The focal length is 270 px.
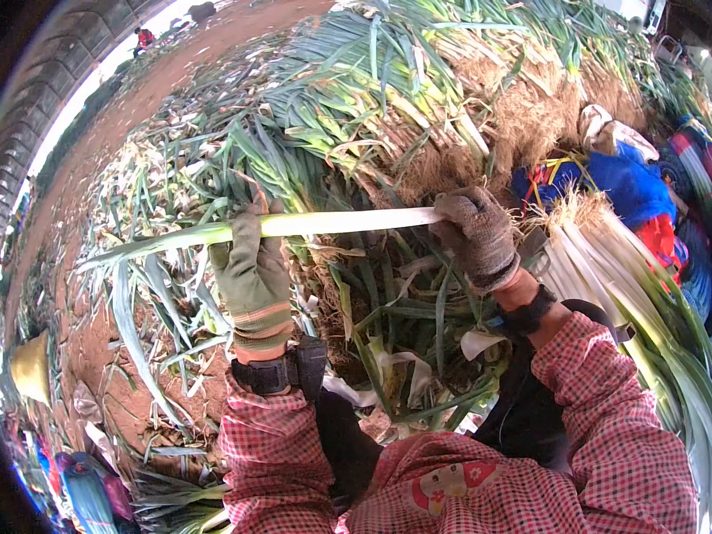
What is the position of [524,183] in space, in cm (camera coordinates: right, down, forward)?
(58.7, -30.3, 80.2)

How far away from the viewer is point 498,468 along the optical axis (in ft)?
0.733

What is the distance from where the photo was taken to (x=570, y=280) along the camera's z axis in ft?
1.397

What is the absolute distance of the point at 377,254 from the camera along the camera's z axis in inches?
30.29

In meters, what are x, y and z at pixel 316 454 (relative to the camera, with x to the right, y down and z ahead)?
(-0.052, 0.215, 0.260)

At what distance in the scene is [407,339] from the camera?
670 mm

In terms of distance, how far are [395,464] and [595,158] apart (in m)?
1.097

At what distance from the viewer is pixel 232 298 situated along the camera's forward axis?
0.240m

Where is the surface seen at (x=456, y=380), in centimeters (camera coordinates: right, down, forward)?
(23.6, 27.1, 58.2)

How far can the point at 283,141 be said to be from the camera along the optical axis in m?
0.954

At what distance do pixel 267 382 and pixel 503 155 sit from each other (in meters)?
0.929

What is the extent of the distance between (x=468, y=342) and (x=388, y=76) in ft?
2.614

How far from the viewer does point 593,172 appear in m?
0.618

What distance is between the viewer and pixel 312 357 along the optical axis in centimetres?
27.0

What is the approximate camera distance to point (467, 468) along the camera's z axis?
24.9cm
